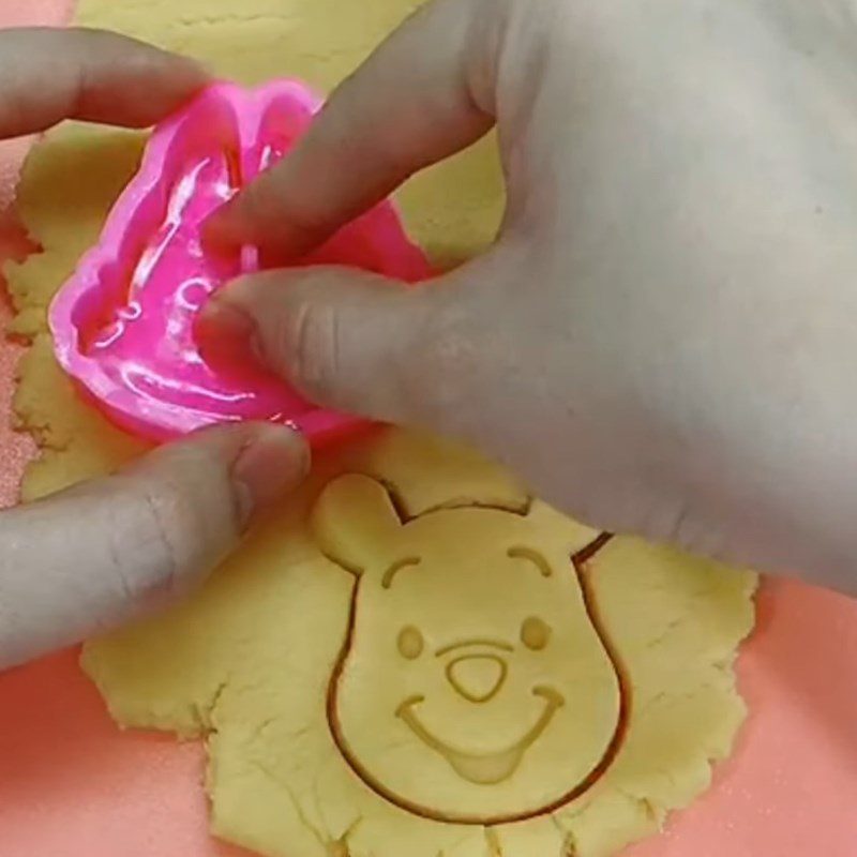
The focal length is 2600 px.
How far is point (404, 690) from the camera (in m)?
0.409
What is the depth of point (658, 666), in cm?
41.3
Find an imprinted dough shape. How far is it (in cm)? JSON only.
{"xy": [468, 656], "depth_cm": 41.0}
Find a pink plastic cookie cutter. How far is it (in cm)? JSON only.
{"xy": [178, 273], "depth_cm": 43.1}
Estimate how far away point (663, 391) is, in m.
0.348
